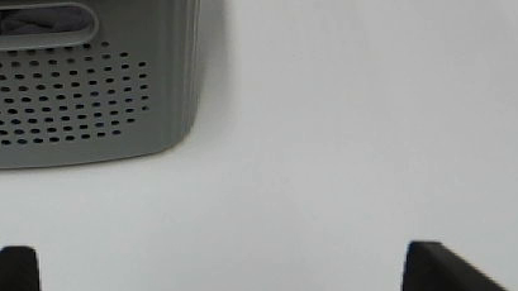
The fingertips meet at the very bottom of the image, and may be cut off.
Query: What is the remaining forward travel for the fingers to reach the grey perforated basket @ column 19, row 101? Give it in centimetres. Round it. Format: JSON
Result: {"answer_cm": 27}
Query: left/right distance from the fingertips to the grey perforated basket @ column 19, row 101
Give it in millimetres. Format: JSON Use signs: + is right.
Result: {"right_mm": -119}
